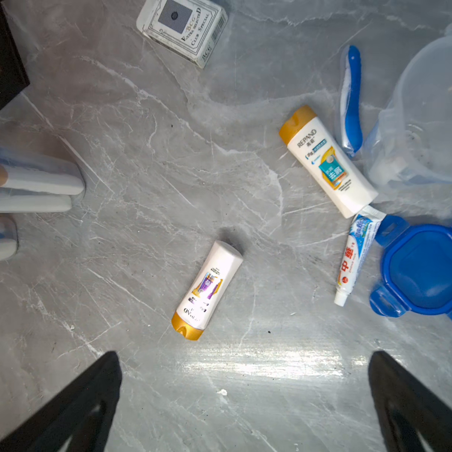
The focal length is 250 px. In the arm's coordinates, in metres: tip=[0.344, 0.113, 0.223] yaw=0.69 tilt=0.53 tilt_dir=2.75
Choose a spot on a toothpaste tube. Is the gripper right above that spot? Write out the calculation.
Toothpaste tube: pixel (356, 258)
Where the gripper would land: (294, 266)
Error right in the picture: about 0.066 m
Error up in the picture: about 0.014 m
Picture right, in the arm's axes = (cos(yaw), sin(yaw)) = (cos(0.69), sin(0.69)) = (0.771, 0.637)
Picture up, in the arm's axes = (-sin(yaw), cos(yaw)) = (-0.637, 0.771)
Move = error right * picture right + error up * picture up = 0.066 * (0.771, 0.637) + 0.014 * (-0.637, 0.771) = (0.042, 0.053) m
Target = tip + move = (0.344, 0.113) + (0.042, 0.053) = (0.386, 0.166) m
Length of the move = sqrt(0.042^2 + 0.053^2) = 0.068 m
Lined up (within 0.02 m)? 0.068 >= 0.02, so no
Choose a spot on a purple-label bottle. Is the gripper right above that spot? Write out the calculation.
Purple-label bottle: pixel (207, 289)
Where the gripper would land: (294, 266)
Error right in the picture: about -0.099 m
Error up in the picture: about -0.026 m
Picture right, in the arm's axes = (cos(yaw), sin(yaw)) = (cos(0.69), sin(0.69)) = (0.771, 0.637)
Picture up, in the arm's axes = (-sin(yaw), cos(yaw)) = (-0.637, 0.771)
Move = error right * picture right + error up * picture up = -0.099 * (0.771, 0.637) + (-0.026) * (-0.637, 0.771) = (-0.060, -0.083) m
Target = tip + move = (0.344, 0.113) + (-0.060, -0.083) = (0.284, 0.030) m
Length of the move = sqrt((-0.060)^2 + (-0.083)^2) = 0.102 m
Lined up (within 0.02 m)? 0.102 >= 0.02, so no
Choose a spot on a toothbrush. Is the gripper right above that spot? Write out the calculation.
Toothbrush: pixel (350, 101)
Where the gripper would land: (294, 266)
Error right in the picture: about 0.059 m
Error up in the picture: about 0.173 m
Picture right, in the arm's axes = (cos(yaw), sin(yaw)) = (cos(0.69), sin(0.69)) = (0.771, 0.637)
Picture up, in the arm's axes = (-sin(yaw), cos(yaw)) = (-0.637, 0.771)
Move = error right * picture right + error up * picture up = 0.059 * (0.771, 0.637) + 0.173 * (-0.637, 0.771) = (-0.065, 0.171) m
Target = tip + move = (0.344, 0.113) + (-0.065, 0.171) = (0.279, 0.284) m
Length of the move = sqrt((-0.065)^2 + 0.171^2) = 0.183 m
Lined up (within 0.02 m)? 0.183 >= 0.02, so no
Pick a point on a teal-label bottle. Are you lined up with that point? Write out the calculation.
Teal-label bottle: pixel (329, 160)
Where the gripper would land: (294, 266)
Error right in the picture: about 0.038 m
Error up in the picture: about 0.110 m
Picture right, in the arm's axes = (cos(yaw), sin(yaw)) = (cos(0.69), sin(0.69)) = (0.771, 0.637)
Picture up, in the arm's axes = (-sin(yaw), cos(yaw)) = (-0.637, 0.771)
Move = error right * picture right + error up * picture up = 0.038 * (0.771, 0.637) + 0.110 * (-0.637, 0.771) = (-0.041, 0.109) m
Target = tip + move = (0.344, 0.113) + (-0.041, 0.109) = (0.303, 0.222) m
Length of the move = sqrt((-0.041)^2 + 0.109^2) = 0.116 m
Lined up (within 0.02 m)? 0.116 >= 0.02, so no
